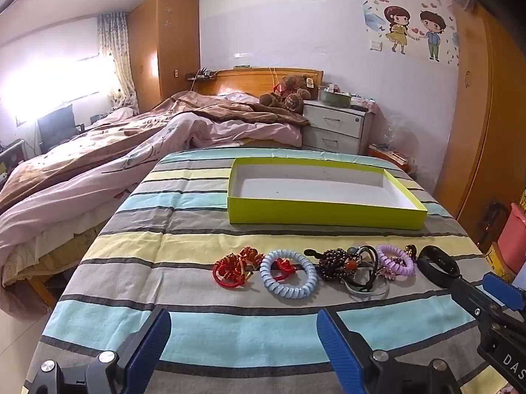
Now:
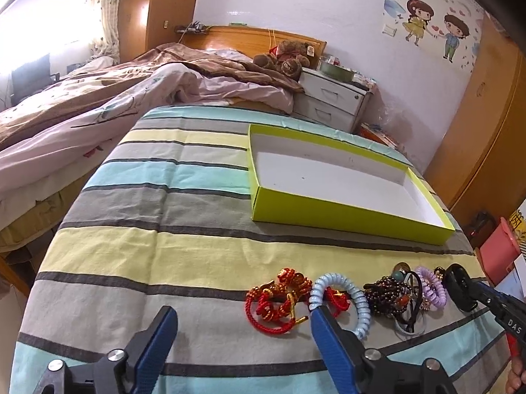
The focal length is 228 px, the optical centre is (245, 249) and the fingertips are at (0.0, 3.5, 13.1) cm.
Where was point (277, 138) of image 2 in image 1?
[259, 165]
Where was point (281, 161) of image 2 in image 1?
[262, 183]
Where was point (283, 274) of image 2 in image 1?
[242, 250]
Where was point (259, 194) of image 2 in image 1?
[229, 202]
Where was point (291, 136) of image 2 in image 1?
[270, 162]
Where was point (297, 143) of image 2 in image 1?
[277, 167]
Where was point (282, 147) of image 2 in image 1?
[263, 172]
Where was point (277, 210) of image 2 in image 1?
[247, 213]
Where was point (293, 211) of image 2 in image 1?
[257, 212]
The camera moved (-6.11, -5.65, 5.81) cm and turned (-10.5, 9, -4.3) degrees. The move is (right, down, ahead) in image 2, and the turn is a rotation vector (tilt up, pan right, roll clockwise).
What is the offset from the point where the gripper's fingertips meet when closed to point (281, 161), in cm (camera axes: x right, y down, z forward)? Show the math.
Match in image 1: (262, 183)
Lens distortion: small
Corrected for the turn = (262, 183) rotated by (10.5, -9, 4.3) degrees = (233, 135)
Shift in x = 233 - 281 = -48 px
Pixels from centre = 233 - 245 = -12 px
Depth = (focal length * move right - pixels from centre * move ahead) / shift = (228 * (-6.11) - (-12) * 5.81) / (-48) = (-1393.08 - (-69.72)) / (-48) = -1323.36 / (-48) = 27.6 cm
Right of the camera ≈ 4.6 cm
Down from the camera ≈ -11.3 cm
From the fingertips = (right, down, depth) - fingertips = (4.6, -11.3, 27.6) - (0.0, 3.5, 13.1) = (4.6, -14.8, 14.5) cm
Would the fingertips close on that exact spot? no
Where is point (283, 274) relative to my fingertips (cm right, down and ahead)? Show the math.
Match in image 1: (242, 250)
Lens distortion: small
Corrected for the turn = (242, 250) rotated by (10.5, -9, 4.3) degrees = (207, 206)
Shift in x = 207 - 283 = -76 px
Pixels from centre = 207 - 245 = -38 px
Depth = (focal length * move right - pixels from centre * move ahead) / shift = (228 * (-6.11) - (-38) * 5.81) / (-76) = (-1393.08 - (-220.78)) / (-76) = -1172.3 / (-76) = 15.4 cm
Right of the camera = (x - centre x) * depth / focal length = (283 - 245) * 15.4 / 228 = 2.6 cm
Down from the camera = (y - centre y) * depth / focal length = (274 - 249) * 15.4 / 228 = 1.7 cm
From the fingertips = (right, down, depth) - fingertips = (2.6, 1.7, 15.4) - (0.0, 3.5, 13.1) = (2.6, -1.8, 2.3) cm
Would the fingertips close on that exact spot? no
